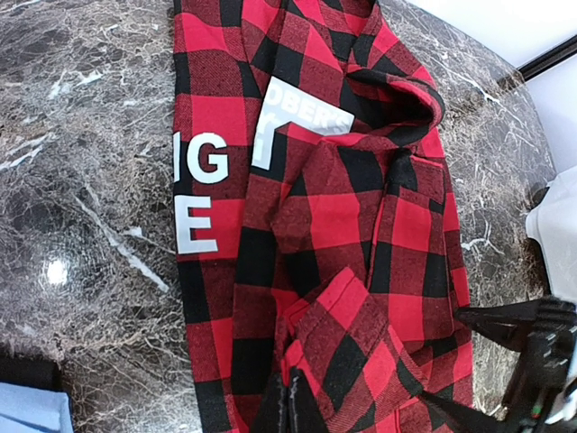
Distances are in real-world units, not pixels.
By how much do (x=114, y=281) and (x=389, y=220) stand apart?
197 millimetres

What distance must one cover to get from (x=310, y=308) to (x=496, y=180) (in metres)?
0.351

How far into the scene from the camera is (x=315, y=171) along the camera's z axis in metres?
0.206

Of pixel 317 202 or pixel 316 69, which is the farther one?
pixel 316 69

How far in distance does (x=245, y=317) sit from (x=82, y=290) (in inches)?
4.10

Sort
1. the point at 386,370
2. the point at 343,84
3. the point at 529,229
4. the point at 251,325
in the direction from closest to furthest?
1. the point at 386,370
2. the point at 251,325
3. the point at 343,84
4. the point at 529,229

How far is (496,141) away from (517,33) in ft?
1.147

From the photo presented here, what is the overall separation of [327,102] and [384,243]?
118 mm

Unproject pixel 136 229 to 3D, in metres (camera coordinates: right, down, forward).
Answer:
(-0.090, 0.008, 0.180)

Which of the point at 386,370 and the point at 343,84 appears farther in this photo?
the point at 343,84

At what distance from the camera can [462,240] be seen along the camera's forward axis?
288 mm

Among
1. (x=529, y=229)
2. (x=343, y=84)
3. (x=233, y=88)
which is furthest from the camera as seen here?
(x=529, y=229)

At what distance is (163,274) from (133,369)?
6.4 centimetres

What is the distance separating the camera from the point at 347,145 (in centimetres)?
21.4

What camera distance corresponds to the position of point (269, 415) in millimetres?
65

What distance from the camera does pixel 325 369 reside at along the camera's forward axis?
13.3 centimetres

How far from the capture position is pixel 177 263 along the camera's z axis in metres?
0.185

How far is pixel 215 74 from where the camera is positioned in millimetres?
207

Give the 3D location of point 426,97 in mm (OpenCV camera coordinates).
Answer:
(113, -93, 210)

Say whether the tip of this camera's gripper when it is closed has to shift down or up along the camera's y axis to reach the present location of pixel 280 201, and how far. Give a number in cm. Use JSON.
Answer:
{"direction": "up", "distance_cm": 6.5}

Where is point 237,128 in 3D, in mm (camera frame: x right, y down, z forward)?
(-30, -62, 211)

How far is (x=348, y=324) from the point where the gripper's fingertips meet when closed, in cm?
6.4

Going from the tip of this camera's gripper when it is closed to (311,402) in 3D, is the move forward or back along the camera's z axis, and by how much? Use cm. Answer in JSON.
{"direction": "back", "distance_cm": 2.2}

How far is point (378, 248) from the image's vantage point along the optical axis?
0.224 meters

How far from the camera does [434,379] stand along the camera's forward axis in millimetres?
233

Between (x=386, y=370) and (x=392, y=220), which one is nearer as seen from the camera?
(x=386, y=370)

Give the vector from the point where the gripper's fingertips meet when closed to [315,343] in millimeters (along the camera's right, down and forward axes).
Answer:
(14, 5, 45)
